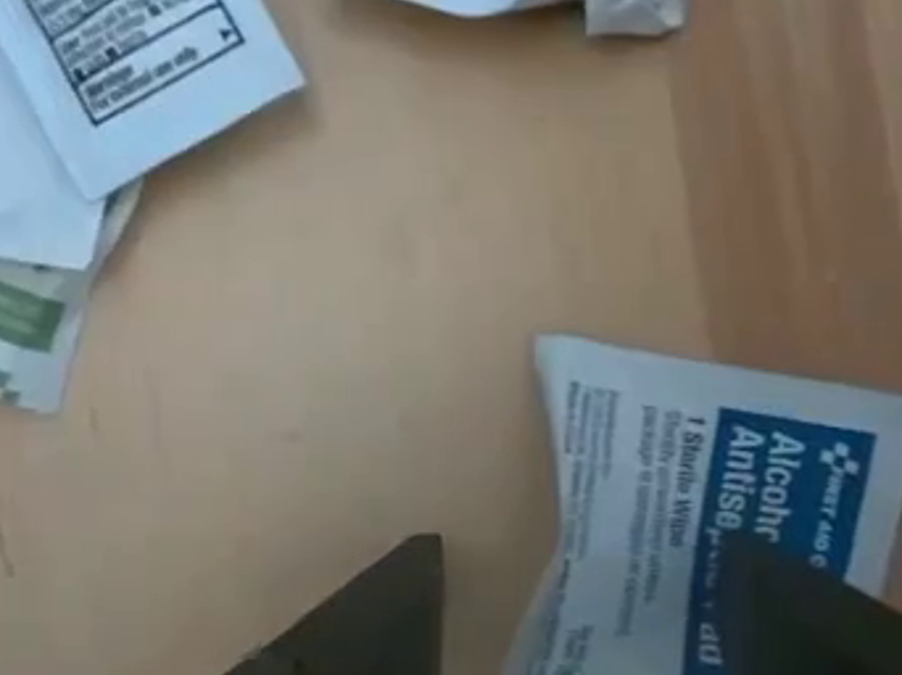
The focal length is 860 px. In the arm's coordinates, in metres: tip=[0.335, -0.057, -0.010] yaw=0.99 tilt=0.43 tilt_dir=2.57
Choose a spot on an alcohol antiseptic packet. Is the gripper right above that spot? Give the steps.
Alcohol antiseptic packet: pixel (710, 549)
Spot straight below the gripper: (589, 565)
Gap right in the picture ≈ 0.014 m
Gap up in the picture ≈ 0.002 m
Picture right, in the arm's axes = (cos(yaw), sin(yaw)) = (cos(0.99), sin(0.99)) = (0.549, 0.836)
Picture up, in the arm's axes = (-sin(yaw), cos(yaw)) = (-0.836, 0.549)
Move = gap right × picture right + gap up × picture up = 0.014 × (0.549, 0.836) + 0.002 × (-0.836, 0.549) = (0.006, 0.013) m
Target = tip + move = (0.335, -0.057) + (0.006, 0.013) = (0.341, -0.044) m
Length of the move = √(0.006² + 0.013²) = 0.014 m
Lined up (within 0.02 m)? 0.014 < 0.02, so yes
